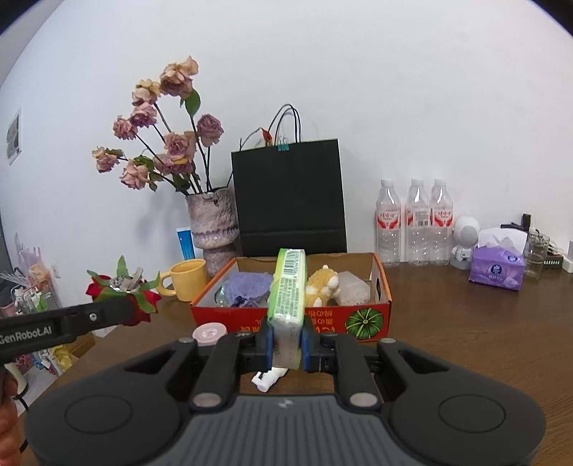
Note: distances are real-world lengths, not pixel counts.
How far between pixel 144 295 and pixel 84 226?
1156 mm

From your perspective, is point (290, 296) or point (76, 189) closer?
point (290, 296)

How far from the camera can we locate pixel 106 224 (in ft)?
3.042

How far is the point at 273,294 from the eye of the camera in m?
0.136

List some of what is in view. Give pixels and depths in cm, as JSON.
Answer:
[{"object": "lilac pouch", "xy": [249, 287], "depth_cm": 50.7}, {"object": "brown worktop", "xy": [466, 323], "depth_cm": 38.8}]

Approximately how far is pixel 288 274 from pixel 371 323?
0.283 m

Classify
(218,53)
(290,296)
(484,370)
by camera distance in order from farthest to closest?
(218,53) > (484,370) > (290,296)

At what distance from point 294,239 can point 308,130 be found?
0.294 meters

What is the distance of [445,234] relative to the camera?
0.599 metres

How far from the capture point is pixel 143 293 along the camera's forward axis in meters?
0.187

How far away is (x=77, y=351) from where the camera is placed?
1048 millimetres

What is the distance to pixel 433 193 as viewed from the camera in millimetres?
593

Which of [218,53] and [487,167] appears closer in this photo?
[487,167]

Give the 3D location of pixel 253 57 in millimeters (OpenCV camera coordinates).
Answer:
(-93, -567, 588)

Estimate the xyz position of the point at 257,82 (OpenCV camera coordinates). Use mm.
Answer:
(-81, -485, 617)

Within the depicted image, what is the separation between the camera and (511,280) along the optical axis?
43.2 cm

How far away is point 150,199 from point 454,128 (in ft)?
3.198

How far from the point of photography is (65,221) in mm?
1004
